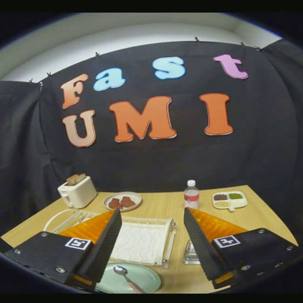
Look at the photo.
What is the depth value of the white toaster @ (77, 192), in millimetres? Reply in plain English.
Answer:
The distance from the camera to the white toaster @ (77, 192) is 678mm.
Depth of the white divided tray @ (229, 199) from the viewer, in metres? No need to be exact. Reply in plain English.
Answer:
Seen from the camera, the white divided tray @ (229, 199) lies at a depth of 0.59m.
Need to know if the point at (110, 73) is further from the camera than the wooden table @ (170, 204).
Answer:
yep
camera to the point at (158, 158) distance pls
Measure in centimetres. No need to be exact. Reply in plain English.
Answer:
Along the camera's viewing axis, the point at (158, 158) is 85cm out.
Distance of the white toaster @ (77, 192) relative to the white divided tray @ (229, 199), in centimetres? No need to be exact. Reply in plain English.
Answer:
The distance separating the white divided tray @ (229, 199) and the white toaster @ (77, 192) is roughly 75cm.
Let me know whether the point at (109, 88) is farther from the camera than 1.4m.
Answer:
nope
